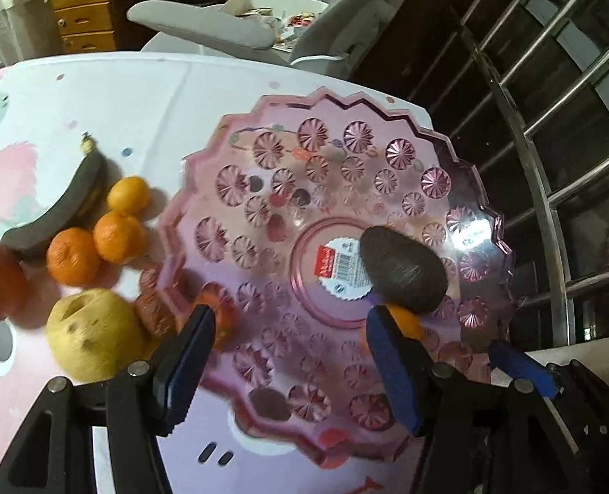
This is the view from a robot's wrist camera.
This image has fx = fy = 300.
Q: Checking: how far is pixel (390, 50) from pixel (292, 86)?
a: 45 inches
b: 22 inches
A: b: 22 inches
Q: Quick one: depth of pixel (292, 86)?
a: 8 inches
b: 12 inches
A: b: 12 inches
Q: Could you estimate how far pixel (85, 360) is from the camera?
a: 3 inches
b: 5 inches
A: b: 5 inches
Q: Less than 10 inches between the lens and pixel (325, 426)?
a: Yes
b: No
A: a: Yes
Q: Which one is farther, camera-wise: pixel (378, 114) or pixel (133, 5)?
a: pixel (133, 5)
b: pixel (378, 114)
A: a: pixel (133, 5)
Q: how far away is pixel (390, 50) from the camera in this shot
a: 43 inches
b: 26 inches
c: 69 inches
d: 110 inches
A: b: 26 inches
